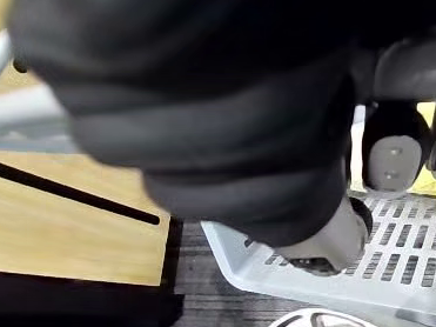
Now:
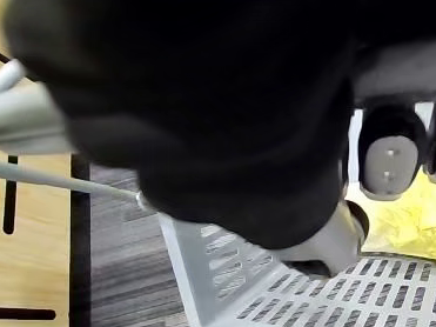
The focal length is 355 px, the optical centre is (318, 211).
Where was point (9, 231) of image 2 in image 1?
hidden
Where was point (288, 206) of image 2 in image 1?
on the gripper
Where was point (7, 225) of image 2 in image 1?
hidden
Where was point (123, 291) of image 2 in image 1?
hidden
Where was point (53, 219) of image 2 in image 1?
hidden
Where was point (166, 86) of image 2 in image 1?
on the gripper
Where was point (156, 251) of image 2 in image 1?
hidden
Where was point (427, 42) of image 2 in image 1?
on the gripper
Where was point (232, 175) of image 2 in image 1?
on the gripper
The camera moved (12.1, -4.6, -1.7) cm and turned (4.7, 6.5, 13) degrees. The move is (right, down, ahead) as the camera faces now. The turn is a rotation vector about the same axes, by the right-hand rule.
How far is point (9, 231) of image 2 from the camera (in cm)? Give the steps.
Same point in image 1: hidden, so can't triangulate
Estimated depth ≈ 65.2 cm
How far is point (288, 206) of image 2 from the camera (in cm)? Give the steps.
Same point in image 1: it moves with the camera, so can't triangulate
Estimated depth ≈ 7.2 cm
